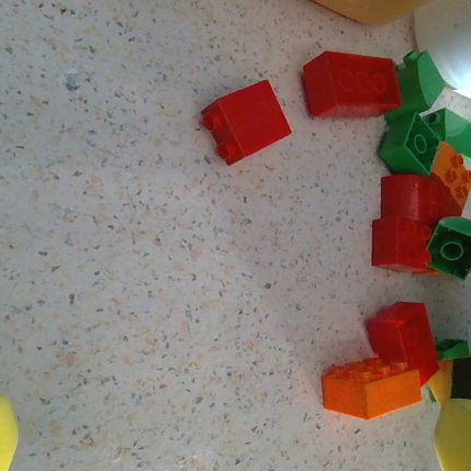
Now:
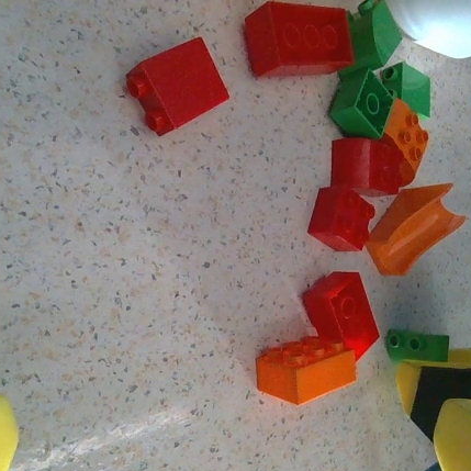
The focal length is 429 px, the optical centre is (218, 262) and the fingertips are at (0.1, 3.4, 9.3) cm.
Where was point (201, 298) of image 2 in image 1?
[262, 316]
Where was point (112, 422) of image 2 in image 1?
[179, 431]
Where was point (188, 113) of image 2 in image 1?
[256, 144]
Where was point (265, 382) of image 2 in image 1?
[331, 399]
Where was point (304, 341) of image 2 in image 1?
[367, 362]
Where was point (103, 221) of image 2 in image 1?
[178, 238]
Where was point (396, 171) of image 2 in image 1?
[444, 207]
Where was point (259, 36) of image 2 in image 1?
[317, 80]
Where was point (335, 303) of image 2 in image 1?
[401, 329]
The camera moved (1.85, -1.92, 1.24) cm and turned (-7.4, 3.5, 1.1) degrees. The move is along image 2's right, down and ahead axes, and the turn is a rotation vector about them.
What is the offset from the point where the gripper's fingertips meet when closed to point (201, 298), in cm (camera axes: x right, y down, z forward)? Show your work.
Same point in image 1: (262, 316)
Lens distortion: small
Without the rotation = (262, 316) rotated by (7.4, -3.5, -1.1) degrees = (236, 260)
Disparity in y = 260 - 298 = -38 px
Pixels from centre = 260 - 262 = -2 px
Depth = (focal length · move down - pixels from centre · move ahead) / disparity = (429 · (-1.92) - (-2) · 1.24) / (-38) = (-823.68 - (-2.48)) / (-38) = -821.2 / (-38) = 21.6 cm
Right of the camera = (x - centre x) · depth / focal length = (201 - 218) · 21.6 / 429 = -0.9 cm
Down from the camera = (y - centre y) · depth / focal length = (298 - 262) · 21.6 / 429 = 1.8 cm
Offset = (right, down, depth) - fingertips = (-0.9, 1.8, 21.6) - (0.1, 3.4, 9.3) = (-1.0, -1.6, 12.3) cm
Between the fingers? no
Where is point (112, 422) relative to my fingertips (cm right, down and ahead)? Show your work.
Same point in image 1: (179, 431)
Lens distortion: small
Without the rotation = (179, 431) rotated by (7.4, -3.5, -1.1) degrees = (157, 372)
Disparity in y = 372 - 422 = -50 px
Pixels from centre = 372 - 262 = 110 px
Depth = (focal length · move down - pixels from centre · move ahead) / disparity = (429 · (-1.92) - 110 · 1.24) / (-50) = (-823.68 - 136.4) / (-50) = -960.08 / (-50) = 19.2 cm
Right of the camera = (x - centre x) · depth / focal length = (112 - 218) · 19.2 / 429 = -4.7 cm
Down from the camera = (y - centre y) · depth / focal length = (422 - 262) · 19.2 / 429 = 7.2 cm
Offset = (right, down, depth) - fingertips = (-4.7, 7.2, 19.2) - (0.1, 3.4, 9.3) = (-4.8, 3.8, 9.9) cm
Between the fingers? no
